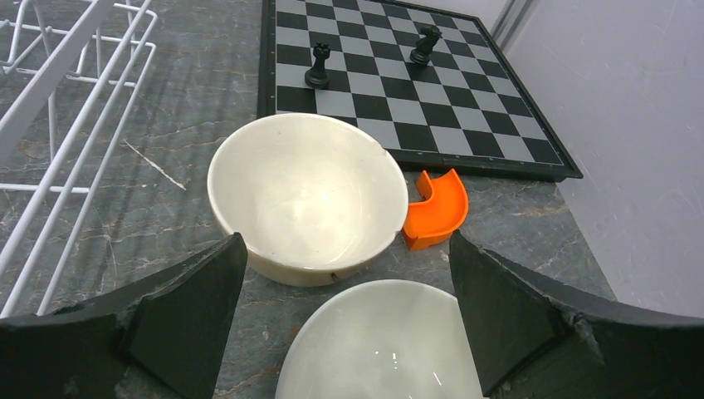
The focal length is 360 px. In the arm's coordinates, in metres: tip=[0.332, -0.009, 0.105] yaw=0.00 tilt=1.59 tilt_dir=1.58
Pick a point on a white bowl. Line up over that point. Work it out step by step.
White bowl: pixel (309, 191)
Where the gripper would land: (330, 278)
Error right in the picture ≈ -0.011 m
Error up in the picture ≈ 0.091 m
Picture right, in the arm's axes = (cos(yaw), sin(yaw)) = (cos(0.00), sin(0.00)) = (1.000, 0.000)
Picture up, in the arm's axes = (-sin(yaw), cos(yaw)) = (0.000, 1.000)
Move = error right · picture right + error up · picture up = -0.011 · (1.000, 0.000) + 0.091 · (0.000, 1.000) = (-0.011, 0.091) m
Target = tip + move = (0.332, -0.009) + (-0.011, 0.091) = (0.321, 0.082) m
Distance to move = √((-0.011)² + 0.091²) = 0.092 m
Lined up before moving (within 0.02 m)? 0.092 ≥ 0.02, so no
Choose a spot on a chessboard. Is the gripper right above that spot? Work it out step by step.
Chessboard: pixel (448, 111)
Where the gripper would land: (330, 278)
Error right in the picture ≈ 0.121 m
Error up in the picture ≈ 0.221 m
Picture right, in the arm's axes = (cos(yaw), sin(yaw)) = (cos(0.00), sin(0.00)) = (1.000, 0.000)
Picture up, in the arm's axes = (-sin(yaw), cos(yaw)) = (0.000, 1.000)
Move = error right · picture right + error up · picture up = 0.121 · (1.000, 0.000) + 0.221 · (0.000, 1.000) = (0.121, 0.221) m
Target = tip + move = (0.332, -0.009) + (0.121, 0.221) = (0.453, 0.212) m
Distance to move = √(0.121² + 0.221²) = 0.252 m
Lined up (within 0.02 m)? 0.252 ≥ 0.02, so no
